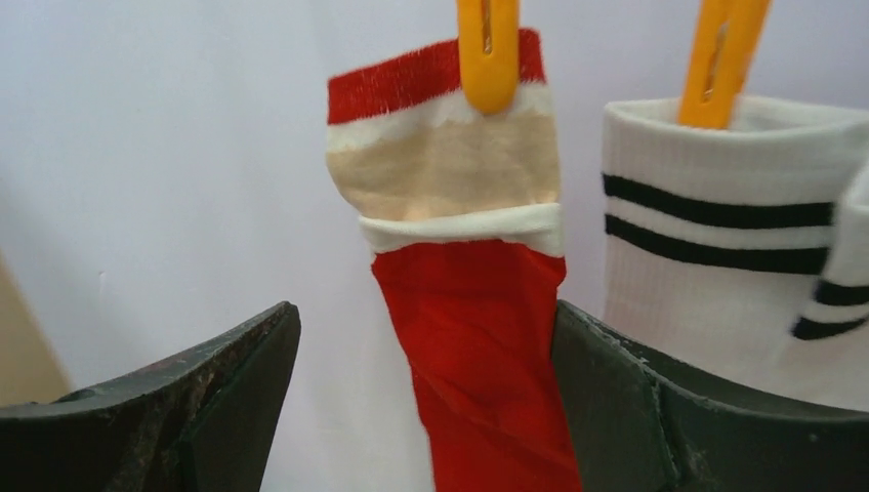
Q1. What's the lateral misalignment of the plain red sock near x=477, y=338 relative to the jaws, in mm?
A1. About 17 millimeters to the right.

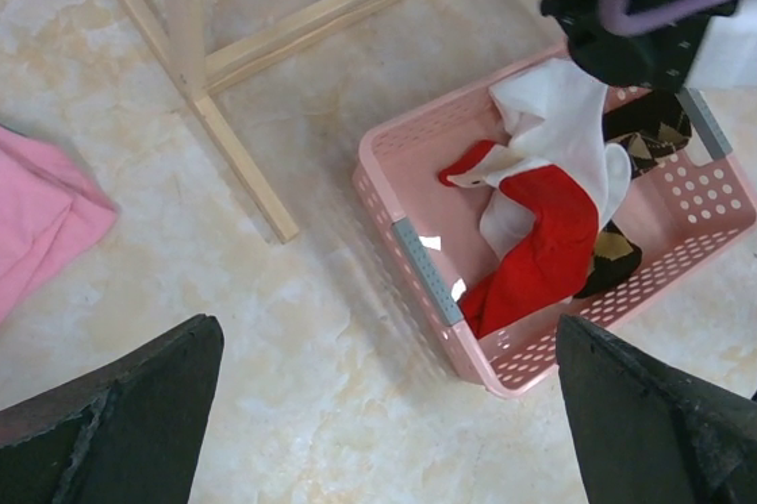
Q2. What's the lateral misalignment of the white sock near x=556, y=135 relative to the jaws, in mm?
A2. About 134 millimeters to the right.

